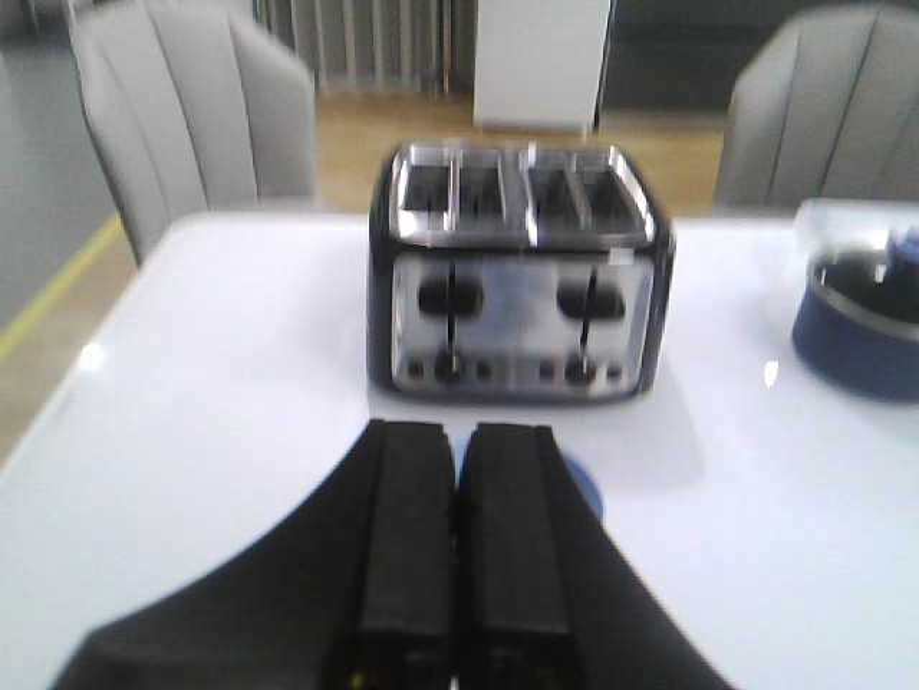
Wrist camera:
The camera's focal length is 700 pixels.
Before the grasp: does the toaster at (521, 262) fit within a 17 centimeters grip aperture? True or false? false
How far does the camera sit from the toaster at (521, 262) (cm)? approximately 56.2 centimeters
